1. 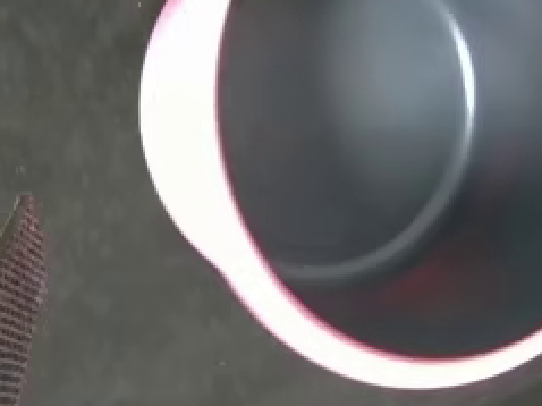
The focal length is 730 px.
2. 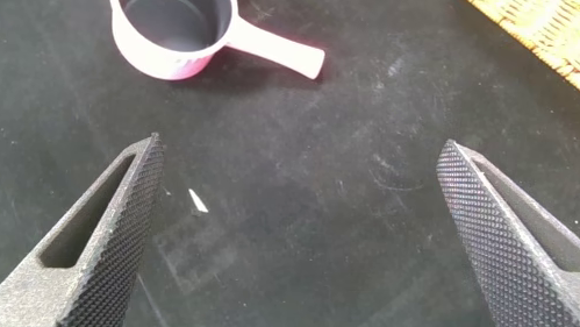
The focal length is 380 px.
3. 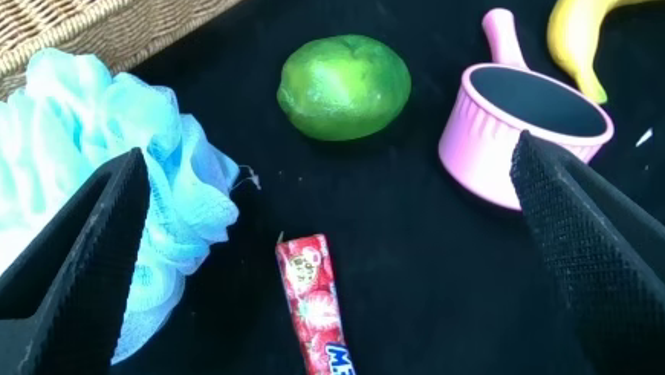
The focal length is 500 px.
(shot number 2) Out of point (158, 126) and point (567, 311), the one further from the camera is point (158, 126).
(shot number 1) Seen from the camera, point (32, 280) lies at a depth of 11.5 cm.
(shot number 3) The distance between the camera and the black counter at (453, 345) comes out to 30.0 cm.
